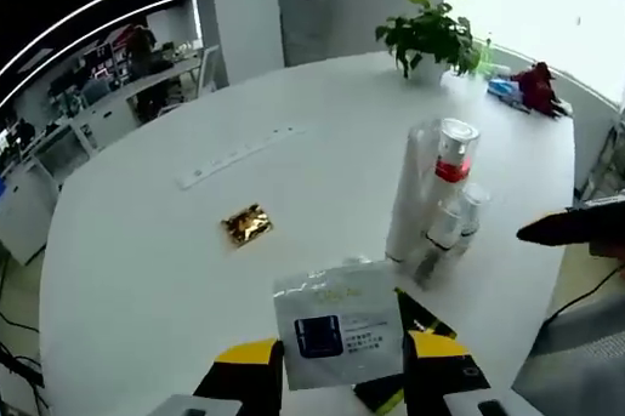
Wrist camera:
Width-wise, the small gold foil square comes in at 62 millimetres.
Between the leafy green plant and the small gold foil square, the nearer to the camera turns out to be the small gold foil square.
